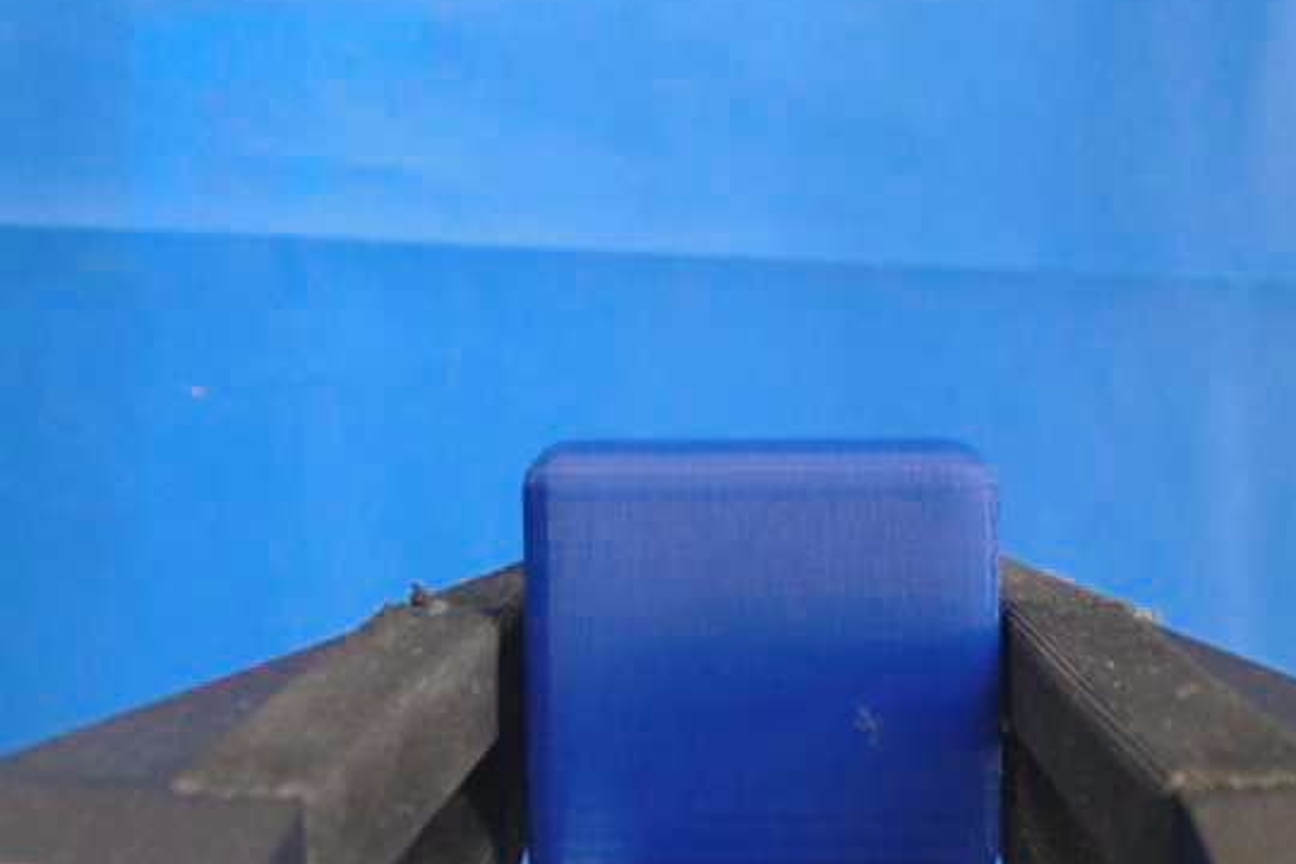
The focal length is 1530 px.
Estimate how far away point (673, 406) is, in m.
0.371
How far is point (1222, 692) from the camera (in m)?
0.110
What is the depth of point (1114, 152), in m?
0.379
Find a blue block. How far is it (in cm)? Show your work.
Pixel: (759, 673)
Edge pixels: (526, 674), (997, 674)
Apparent size = 997 - 526 = 471 px
Real size ≈ 4.2 cm
Distance from the camera = focal length × real size / apparent size = 1530 × 4.2 / 471 = 13.6 cm
